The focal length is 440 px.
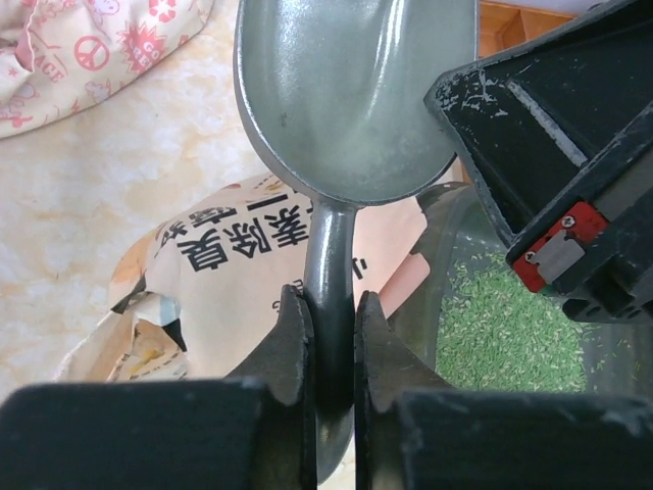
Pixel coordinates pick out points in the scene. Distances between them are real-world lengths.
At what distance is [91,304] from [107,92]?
0.705 feet

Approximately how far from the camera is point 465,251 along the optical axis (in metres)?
0.49

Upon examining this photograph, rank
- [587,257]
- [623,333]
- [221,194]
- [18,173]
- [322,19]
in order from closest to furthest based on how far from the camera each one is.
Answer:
[587,257], [322,19], [221,194], [18,173], [623,333]

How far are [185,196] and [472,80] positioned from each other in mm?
364

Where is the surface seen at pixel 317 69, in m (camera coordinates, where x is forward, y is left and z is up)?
(0.162, 0.003, 0.064)

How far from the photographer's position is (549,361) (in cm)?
46.0

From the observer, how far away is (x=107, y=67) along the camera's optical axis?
434mm

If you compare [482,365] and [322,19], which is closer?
[322,19]

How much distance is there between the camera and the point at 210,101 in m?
0.49

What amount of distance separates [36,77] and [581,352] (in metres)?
0.61

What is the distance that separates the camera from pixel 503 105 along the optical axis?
0.13 m

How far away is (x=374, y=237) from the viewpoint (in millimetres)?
278

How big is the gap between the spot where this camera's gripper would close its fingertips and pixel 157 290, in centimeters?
11.5

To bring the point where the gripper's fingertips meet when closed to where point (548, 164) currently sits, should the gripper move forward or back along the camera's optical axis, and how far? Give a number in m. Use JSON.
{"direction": "back", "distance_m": 0.040}

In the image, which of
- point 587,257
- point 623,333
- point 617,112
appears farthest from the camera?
point 623,333

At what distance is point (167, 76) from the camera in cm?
48.5

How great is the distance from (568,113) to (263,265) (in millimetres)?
175

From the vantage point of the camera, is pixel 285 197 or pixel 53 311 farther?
pixel 53 311

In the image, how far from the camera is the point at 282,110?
0.15 metres

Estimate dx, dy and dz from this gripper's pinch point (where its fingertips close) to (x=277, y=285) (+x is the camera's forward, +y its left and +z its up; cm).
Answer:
(9.7, 3.2, -0.3)

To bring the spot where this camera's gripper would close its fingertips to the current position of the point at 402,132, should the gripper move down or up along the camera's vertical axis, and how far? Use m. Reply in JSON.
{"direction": "up", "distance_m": 0.062}

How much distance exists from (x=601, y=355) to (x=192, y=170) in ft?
1.60

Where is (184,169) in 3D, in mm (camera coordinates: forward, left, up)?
(456, 146, 77)

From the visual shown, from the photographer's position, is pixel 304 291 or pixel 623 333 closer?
pixel 304 291

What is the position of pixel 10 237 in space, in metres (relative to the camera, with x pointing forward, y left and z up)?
(0.405, 0.286, 0.007)

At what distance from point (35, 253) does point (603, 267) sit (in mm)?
455

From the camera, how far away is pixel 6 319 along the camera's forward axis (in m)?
0.39
